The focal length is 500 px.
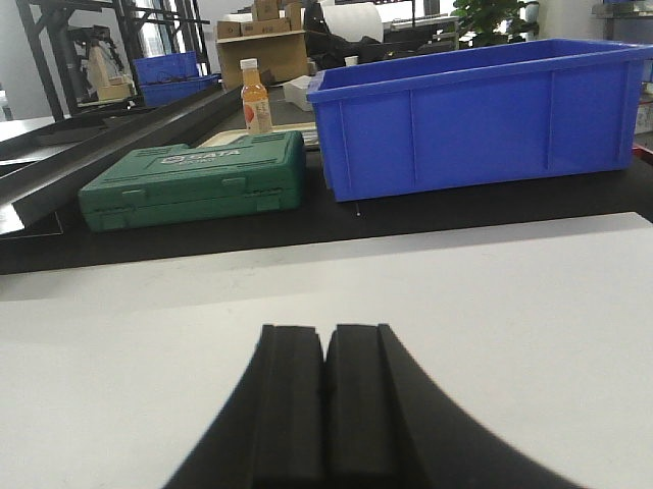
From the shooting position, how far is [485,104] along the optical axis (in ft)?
2.313

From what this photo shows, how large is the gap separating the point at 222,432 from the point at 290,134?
2.897 ft

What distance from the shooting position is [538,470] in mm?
74

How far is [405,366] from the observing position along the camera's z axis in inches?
3.96

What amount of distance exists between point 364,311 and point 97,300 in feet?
1.196

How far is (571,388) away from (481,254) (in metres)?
0.252

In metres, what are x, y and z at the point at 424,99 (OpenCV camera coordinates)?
(0.140, -0.179, 0.705)

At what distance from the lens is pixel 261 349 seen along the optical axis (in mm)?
104

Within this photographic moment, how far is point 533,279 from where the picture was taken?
571 mm

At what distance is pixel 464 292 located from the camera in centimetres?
56.3

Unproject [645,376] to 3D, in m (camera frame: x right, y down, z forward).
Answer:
(0.258, 0.120, 0.408)

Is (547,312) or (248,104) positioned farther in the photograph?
(248,104)

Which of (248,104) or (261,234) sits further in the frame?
(248,104)

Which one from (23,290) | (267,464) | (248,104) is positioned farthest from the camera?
(248,104)

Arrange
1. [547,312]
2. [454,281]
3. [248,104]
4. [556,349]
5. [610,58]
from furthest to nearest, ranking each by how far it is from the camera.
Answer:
[248,104] > [610,58] > [454,281] > [547,312] > [556,349]

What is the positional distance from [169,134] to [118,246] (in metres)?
0.506

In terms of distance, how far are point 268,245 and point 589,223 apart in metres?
0.447

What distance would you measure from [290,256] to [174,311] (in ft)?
0.585

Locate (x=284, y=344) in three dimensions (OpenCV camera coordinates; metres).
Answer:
(-0.008, 0.024, 0.104)

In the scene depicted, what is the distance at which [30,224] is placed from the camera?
71.2 cm

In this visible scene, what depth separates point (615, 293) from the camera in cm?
52.0

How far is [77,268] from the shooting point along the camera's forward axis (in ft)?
2.575

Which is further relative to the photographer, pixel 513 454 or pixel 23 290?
pixel 23 290
